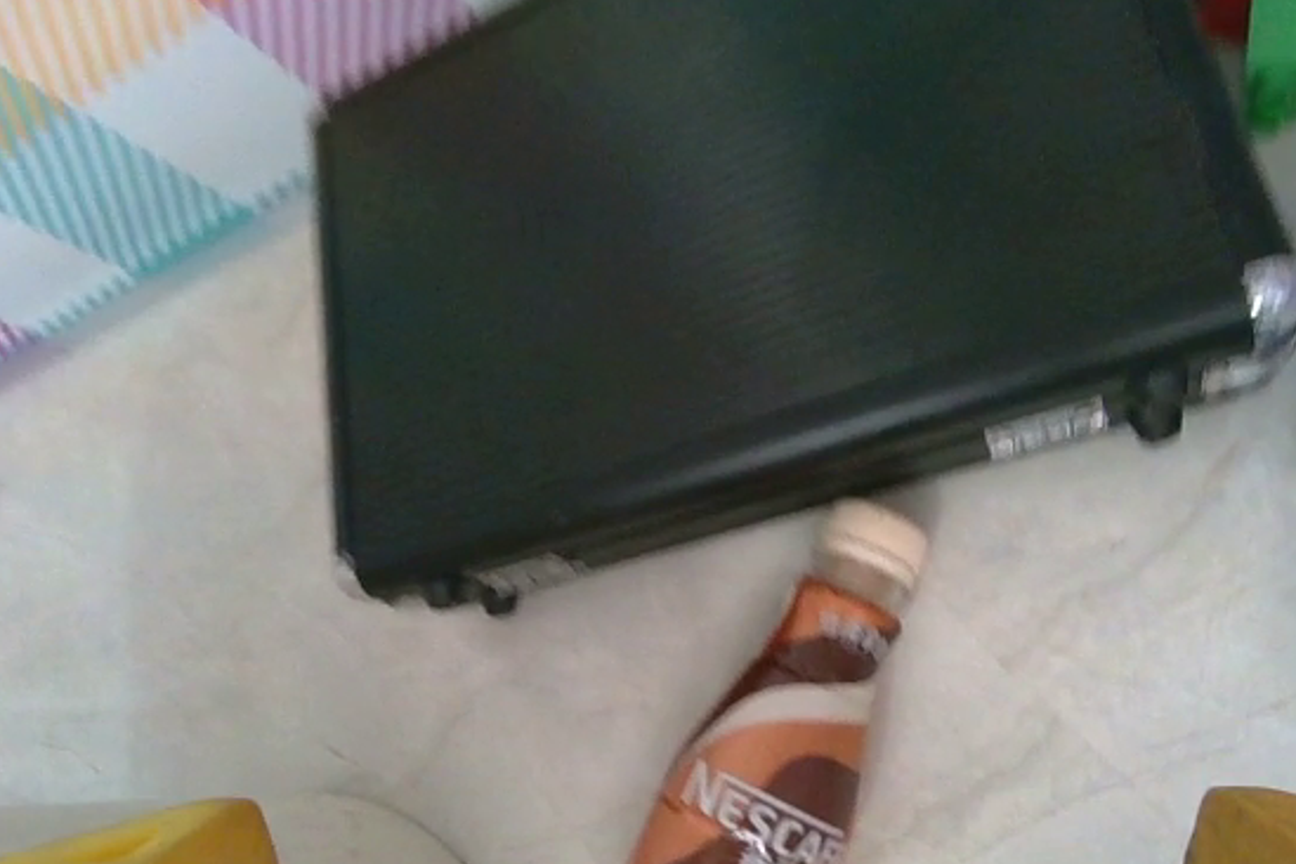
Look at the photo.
Is the white cap at pixel (869, 534) more or less of a hazard to an arm working on the left side of the view than to one on the right? -> less
If you pan a magnifier upward starting at the photo's bottom edge, which of the white cap at pixel (869, 534) or the brown bottle at pixel (737, 858) does it pass over first? -> the brown bottle
If the picture were flipped upside down, would the white cap at pixel (869, 534) be above the brown bottle at pixel (737, 858)? -> no
Suppose the white cap at pixel (869, 534) gets nudged to the left in the picture; would it end up more centred? -> yes
